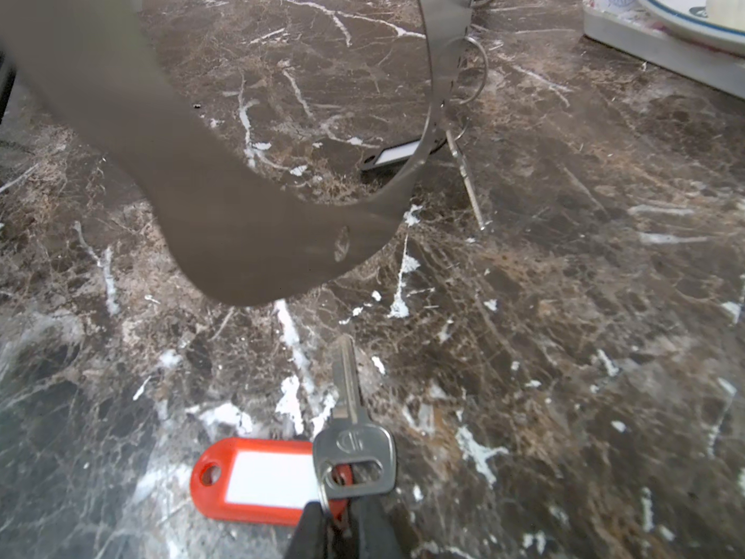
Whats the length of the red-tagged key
39 mm.
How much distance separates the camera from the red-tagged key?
105 mm.
